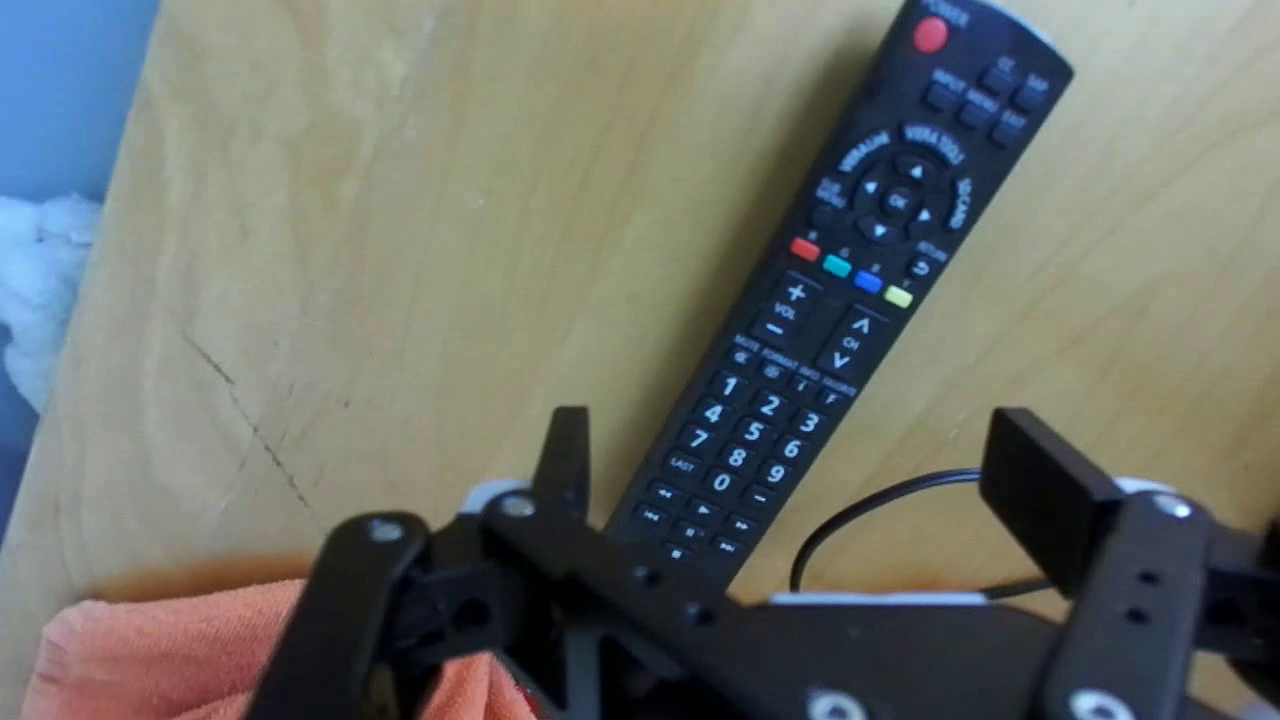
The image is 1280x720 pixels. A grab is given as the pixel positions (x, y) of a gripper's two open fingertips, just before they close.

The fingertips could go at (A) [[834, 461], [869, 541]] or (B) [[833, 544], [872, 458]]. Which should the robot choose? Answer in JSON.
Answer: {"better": "A", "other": "slips"}

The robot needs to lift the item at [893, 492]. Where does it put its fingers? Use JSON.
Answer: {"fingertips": [[848, 468], [874, 529]]}

